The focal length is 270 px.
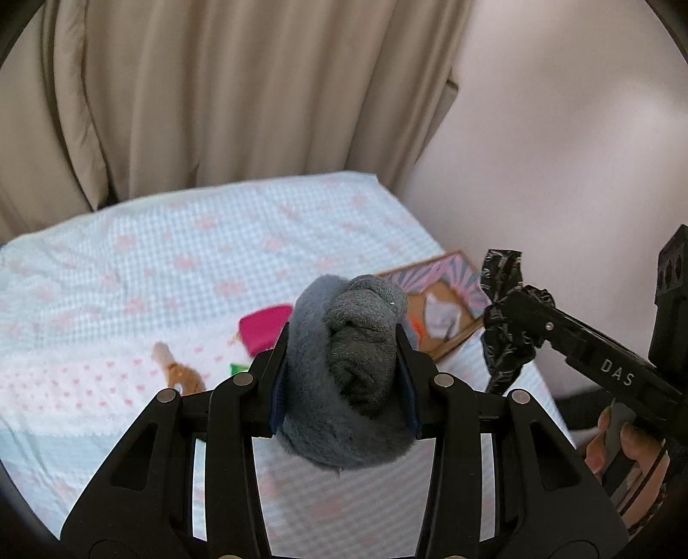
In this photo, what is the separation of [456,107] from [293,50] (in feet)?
1.678

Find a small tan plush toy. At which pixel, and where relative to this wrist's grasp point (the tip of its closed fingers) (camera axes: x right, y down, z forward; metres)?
(179, 370), offset (-0.253, 0.125, 0.196)

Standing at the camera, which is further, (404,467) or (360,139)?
(360,139)

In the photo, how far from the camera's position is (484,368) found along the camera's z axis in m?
0.498

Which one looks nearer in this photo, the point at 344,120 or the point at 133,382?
the point at 133,382

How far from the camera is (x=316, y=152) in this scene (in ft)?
2.441

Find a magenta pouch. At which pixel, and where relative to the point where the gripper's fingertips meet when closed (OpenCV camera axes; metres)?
(265, 329), offset (-0.132, 0.071, 0.291)

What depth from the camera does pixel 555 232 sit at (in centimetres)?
52.3

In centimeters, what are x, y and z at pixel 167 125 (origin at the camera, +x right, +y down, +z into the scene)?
(-40.6, -32.5, 44.4)

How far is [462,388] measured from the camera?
69 mm

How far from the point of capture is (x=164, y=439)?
4.6 centimetres

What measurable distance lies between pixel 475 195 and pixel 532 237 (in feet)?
0.716

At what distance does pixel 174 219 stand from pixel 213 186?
0.539ft

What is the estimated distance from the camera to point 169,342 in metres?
0.387

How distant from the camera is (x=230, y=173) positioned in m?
0.656

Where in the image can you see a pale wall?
[559, 151]

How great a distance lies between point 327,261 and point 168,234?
1.249ft

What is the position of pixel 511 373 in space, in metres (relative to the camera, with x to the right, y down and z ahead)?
(0.157, 0.100, 0.197)

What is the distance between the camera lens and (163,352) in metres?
0.354

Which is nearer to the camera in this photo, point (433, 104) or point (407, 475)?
point (407, 475)
